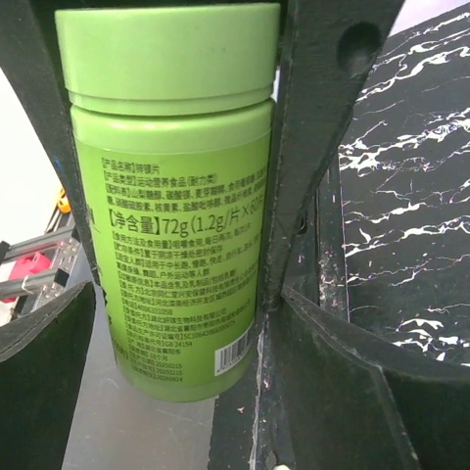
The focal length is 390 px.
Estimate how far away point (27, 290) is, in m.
0.82
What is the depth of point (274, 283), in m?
0.11
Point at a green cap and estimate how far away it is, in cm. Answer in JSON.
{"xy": [170, 61], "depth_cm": 6.9}
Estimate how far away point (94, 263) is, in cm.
12.6
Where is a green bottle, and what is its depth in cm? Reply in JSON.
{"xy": [168, 85], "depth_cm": 7.1}
